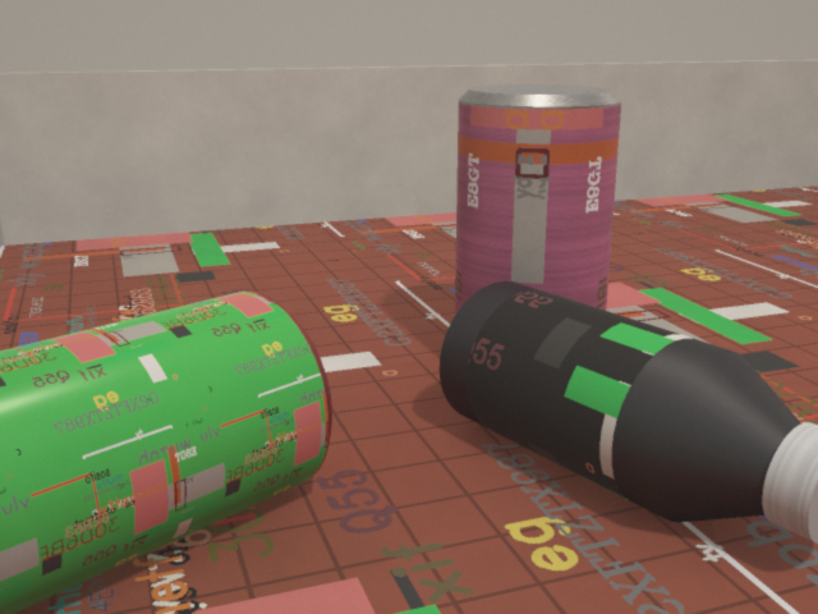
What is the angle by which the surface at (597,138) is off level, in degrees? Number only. 90
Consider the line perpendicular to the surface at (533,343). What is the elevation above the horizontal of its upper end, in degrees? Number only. 44
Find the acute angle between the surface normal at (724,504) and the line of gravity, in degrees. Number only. 62
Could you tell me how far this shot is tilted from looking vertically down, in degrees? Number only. 72
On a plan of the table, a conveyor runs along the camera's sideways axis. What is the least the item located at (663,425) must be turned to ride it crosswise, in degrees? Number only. 38
